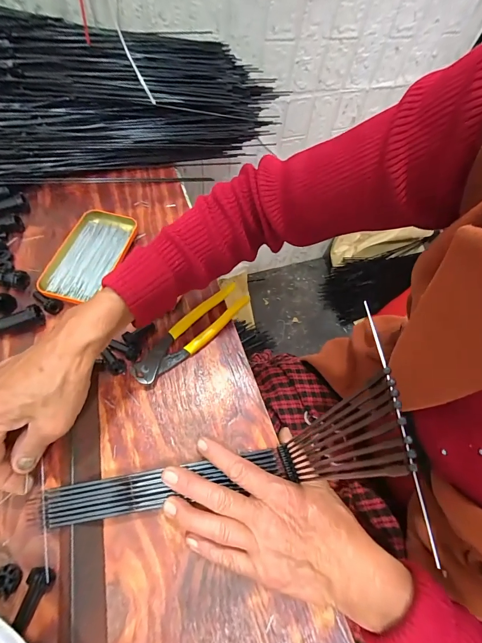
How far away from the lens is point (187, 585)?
26.1 centimetres

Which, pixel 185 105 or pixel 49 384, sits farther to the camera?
pixel 185 105

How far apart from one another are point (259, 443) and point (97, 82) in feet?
1.854

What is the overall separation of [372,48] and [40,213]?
0.810 meters

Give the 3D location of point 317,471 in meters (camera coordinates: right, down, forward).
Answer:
(0.074, 0.143, 0.299)

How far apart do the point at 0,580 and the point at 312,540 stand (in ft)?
0.809

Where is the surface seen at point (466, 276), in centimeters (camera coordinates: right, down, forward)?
(11.8, -2.3, 16.4)

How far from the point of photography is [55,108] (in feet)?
1.546

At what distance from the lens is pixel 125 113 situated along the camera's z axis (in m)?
0.492

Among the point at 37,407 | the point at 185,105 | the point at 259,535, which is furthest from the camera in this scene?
the point at 185,105

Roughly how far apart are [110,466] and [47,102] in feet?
1.702

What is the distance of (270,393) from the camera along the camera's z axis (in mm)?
525

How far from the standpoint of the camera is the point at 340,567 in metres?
0.243

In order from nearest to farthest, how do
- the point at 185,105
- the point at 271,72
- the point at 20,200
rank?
1. the point at 20,200
2. the point at 185,105
3. the point at 271,72

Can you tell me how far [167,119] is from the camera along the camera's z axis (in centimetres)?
50.5

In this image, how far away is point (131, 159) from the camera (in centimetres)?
50.1

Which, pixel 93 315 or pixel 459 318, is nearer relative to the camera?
pixel 459 318

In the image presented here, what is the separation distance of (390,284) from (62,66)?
1155 mm

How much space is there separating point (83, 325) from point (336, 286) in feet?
3.822

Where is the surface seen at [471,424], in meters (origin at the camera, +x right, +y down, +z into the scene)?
(0.166, 0.074, 0.226)

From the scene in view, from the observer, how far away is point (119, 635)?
9.59 inches

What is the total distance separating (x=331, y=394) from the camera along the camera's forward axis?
0.502m

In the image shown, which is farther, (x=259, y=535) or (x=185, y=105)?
(x=185, y=105)
